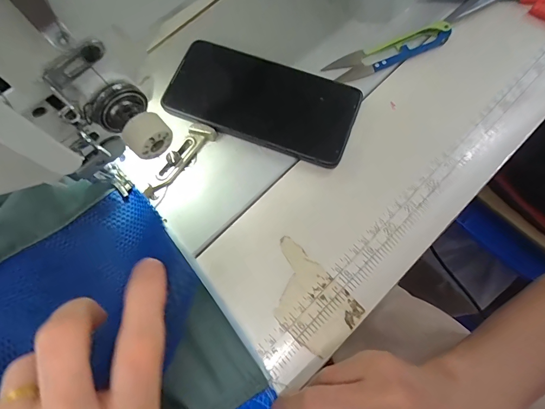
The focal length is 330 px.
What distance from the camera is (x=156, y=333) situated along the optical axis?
0.144 m

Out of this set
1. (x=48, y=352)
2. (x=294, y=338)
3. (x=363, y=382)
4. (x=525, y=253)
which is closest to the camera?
(x=48, y=352)

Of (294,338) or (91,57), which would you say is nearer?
(91,57)

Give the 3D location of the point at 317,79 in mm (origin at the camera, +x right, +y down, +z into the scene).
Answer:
(40, -111, 289)

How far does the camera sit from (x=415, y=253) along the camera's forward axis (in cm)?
25.3

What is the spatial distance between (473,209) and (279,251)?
40.0 centimetres

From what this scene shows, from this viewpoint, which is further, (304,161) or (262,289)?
(304,161)

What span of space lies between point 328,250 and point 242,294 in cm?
7.5

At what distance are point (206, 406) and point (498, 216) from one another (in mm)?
492

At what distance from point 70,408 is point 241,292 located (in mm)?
135

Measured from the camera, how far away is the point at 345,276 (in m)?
0.250

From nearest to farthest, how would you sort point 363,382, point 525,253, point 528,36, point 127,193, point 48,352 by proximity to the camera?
1. point 48,352
2. point 363,382
3. point 127,193
4. point 528,36
5. point 525,253

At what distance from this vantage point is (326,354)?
0.767 feet

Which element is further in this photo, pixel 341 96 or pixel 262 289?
pixel 341 96

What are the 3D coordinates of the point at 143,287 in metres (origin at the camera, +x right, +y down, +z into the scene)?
(-0.060, 0.039, 0.152)

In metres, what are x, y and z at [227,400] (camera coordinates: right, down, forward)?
(-0.031, 0.134, 0.223)

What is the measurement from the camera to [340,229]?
10.27 inches

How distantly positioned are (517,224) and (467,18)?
0.339 m

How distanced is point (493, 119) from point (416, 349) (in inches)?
10.41

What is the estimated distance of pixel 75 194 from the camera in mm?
261

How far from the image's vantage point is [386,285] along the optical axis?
24.6cm

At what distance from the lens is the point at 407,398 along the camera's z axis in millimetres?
169

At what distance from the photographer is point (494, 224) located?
50.4 centimetres
